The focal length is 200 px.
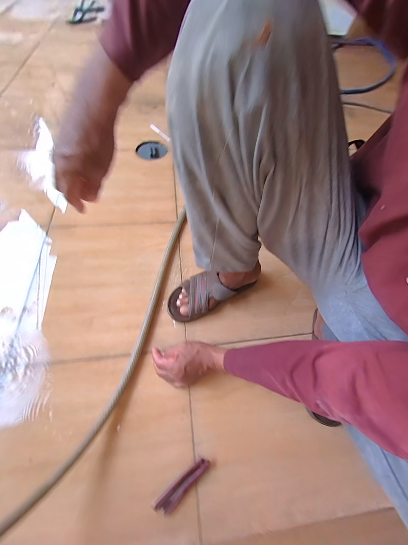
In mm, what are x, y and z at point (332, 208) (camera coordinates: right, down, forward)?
(148, -73, 229)

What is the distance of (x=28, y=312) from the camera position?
1.629 feet

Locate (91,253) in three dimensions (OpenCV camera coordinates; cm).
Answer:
(-32.8, -5.5, 57.5)

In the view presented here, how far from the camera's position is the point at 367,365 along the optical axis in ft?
0.737

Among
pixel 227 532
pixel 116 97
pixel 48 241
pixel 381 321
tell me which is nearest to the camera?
pixel 116 97

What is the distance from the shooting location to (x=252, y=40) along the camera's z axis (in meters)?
0.119

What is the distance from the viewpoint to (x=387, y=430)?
0.673ft

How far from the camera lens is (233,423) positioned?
0.411 meters

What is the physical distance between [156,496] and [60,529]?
0.512 feet

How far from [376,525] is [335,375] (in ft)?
1.150

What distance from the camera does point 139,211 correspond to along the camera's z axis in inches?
26.20

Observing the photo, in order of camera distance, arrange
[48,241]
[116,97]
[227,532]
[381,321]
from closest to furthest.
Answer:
[116,97] < [381,321] < [227,532] < [48,241]

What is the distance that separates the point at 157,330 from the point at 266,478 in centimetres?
36.3

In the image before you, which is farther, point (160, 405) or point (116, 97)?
point (160, 405)

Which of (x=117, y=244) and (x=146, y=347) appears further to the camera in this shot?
(x=117, y=244)

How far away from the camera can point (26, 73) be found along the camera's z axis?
3.650 ft

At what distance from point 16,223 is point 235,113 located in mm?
697

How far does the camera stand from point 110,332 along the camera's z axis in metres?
0.487

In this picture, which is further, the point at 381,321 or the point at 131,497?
the point at 131,497

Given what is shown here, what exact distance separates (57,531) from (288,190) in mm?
627

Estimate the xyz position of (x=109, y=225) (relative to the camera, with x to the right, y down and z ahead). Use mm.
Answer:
(-298, -147, 627)

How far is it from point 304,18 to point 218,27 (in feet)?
0.171

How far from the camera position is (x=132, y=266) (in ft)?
1.861
